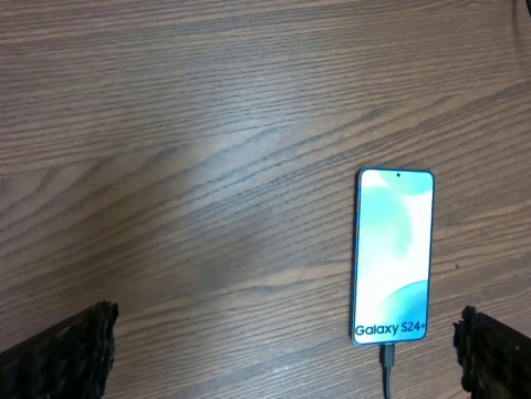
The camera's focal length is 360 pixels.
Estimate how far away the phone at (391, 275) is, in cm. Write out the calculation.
Physical size ≈ 15.6 cm
Endpoints: (388, 343), (396, 170)
Size in pixels = √((396 - 388)² + (343 - 170)²) = 173 px
Depth = focal length × physical size / size in pixels = 360 × 15.6 / 173 = 32.5 cm
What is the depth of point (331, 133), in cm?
31.3
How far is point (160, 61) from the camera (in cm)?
27.6
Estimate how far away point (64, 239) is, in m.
0.264
